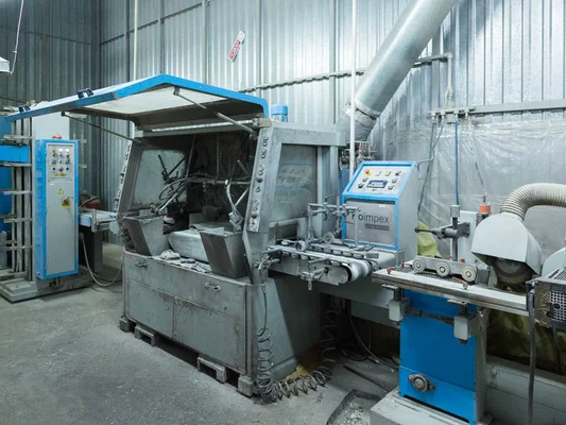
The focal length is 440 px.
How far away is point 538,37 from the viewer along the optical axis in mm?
2557

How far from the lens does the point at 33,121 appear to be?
4366 millimetres

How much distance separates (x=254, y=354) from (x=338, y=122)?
164 centimetres

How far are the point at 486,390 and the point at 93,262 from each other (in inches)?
170

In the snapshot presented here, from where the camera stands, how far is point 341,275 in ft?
7.28

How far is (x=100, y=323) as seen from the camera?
3.72 metres

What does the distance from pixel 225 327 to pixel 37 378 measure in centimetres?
125

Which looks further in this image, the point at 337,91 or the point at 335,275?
the point at 337,91

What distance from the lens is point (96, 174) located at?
6.85 m

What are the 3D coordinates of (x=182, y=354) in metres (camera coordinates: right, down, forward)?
(-0.72, 1.01, 3.13)

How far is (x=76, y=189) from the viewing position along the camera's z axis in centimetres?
464

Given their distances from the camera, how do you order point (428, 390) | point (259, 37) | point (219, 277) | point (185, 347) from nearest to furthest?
point (428, 390) → point (219, 277) → point (185, 347) → point (259, 37)

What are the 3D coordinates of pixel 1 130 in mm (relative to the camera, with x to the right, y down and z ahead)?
(-2677, -784, 4222)

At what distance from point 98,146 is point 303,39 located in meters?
4.22

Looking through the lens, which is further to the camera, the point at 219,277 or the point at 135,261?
the point at 135,261

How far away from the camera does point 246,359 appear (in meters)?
2.55

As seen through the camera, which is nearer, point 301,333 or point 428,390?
point 428,390

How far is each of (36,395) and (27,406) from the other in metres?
0.11

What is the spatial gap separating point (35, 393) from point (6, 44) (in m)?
5.30

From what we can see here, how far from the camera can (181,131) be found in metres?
3.12

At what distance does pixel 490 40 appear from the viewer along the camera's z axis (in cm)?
275

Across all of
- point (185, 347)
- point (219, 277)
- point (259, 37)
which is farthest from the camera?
point (259, 37)

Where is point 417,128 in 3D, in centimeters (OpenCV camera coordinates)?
(96, -60, 309)
